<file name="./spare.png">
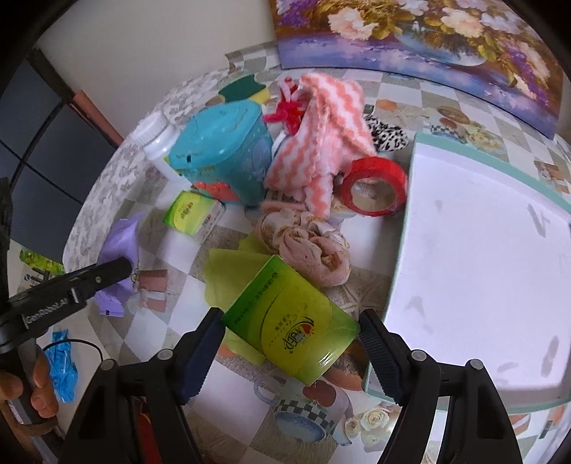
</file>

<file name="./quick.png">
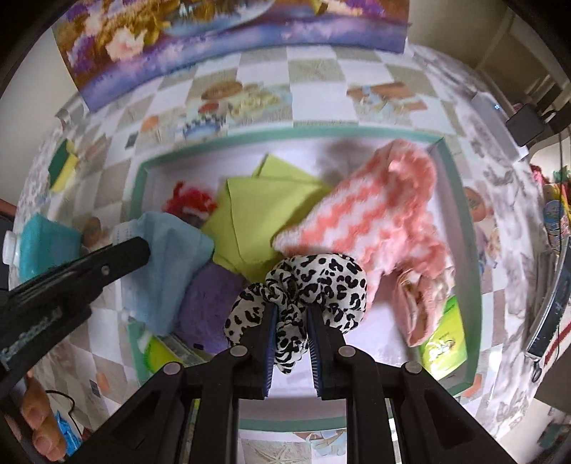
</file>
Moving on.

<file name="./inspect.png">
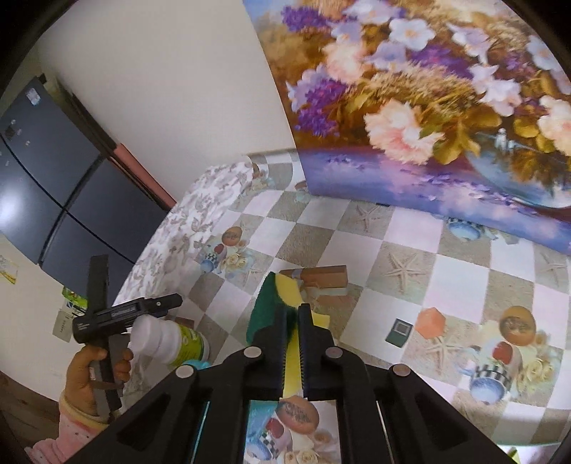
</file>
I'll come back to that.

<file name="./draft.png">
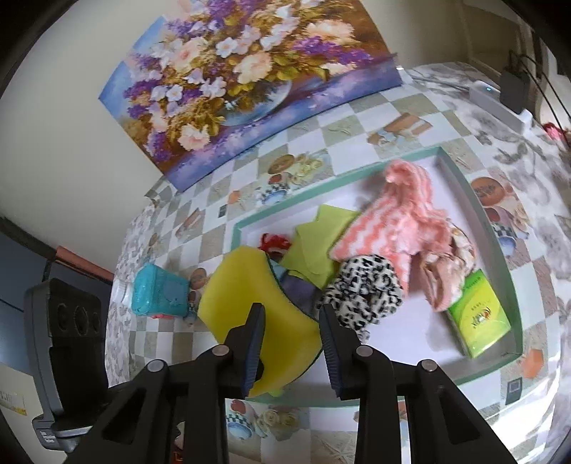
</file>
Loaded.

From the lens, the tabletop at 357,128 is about 11.5 inches away.
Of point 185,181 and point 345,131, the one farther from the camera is point 185,181.
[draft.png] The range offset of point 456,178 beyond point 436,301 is 1.7 inches.
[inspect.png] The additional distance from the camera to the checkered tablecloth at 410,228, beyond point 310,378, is 6.5 inches.
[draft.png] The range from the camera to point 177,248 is 17.1 inches.
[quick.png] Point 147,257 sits 4.5 inches from the camera.
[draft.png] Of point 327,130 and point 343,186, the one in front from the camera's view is point 343,186.
